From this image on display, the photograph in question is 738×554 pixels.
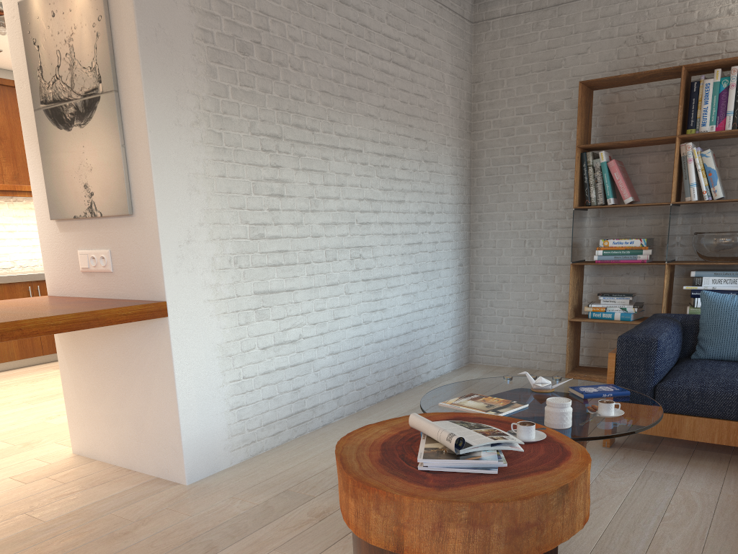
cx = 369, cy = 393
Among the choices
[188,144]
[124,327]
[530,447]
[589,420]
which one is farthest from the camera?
[124,327]

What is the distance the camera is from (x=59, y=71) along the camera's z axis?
294 centimetres

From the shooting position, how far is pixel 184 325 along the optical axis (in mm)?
3024

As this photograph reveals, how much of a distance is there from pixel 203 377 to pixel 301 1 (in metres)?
2.14

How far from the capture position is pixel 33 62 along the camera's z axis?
303cm

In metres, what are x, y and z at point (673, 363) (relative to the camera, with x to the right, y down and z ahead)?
(1.72, -0.17, 3.54)

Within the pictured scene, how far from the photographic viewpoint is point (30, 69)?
306 centimetres

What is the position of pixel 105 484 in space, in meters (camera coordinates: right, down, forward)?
(-1.34, 0.46, 3.20)

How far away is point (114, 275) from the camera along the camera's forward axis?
10.1 feet

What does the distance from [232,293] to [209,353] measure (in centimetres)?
34

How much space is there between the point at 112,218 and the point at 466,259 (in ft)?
10.8

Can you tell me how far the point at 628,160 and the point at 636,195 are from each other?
29 centimetres

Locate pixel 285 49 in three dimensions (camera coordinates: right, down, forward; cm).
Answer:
(-45, -185, 338)

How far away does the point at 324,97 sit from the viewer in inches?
145

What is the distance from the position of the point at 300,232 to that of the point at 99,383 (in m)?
1.40

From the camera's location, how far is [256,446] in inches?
139

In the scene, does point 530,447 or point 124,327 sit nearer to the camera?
point 530,447

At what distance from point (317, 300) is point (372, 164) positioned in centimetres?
106

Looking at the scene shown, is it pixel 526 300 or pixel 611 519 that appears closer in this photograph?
pixel 611 519

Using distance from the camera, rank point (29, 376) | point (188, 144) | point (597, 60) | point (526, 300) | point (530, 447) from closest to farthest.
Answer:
point (530, 447) → point (188, 144) → point (597, 60) → point (526, 300) → point (29, 376)

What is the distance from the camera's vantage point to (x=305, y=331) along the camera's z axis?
378cm

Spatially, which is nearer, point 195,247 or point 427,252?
point 195,247

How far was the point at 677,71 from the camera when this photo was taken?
418 cm
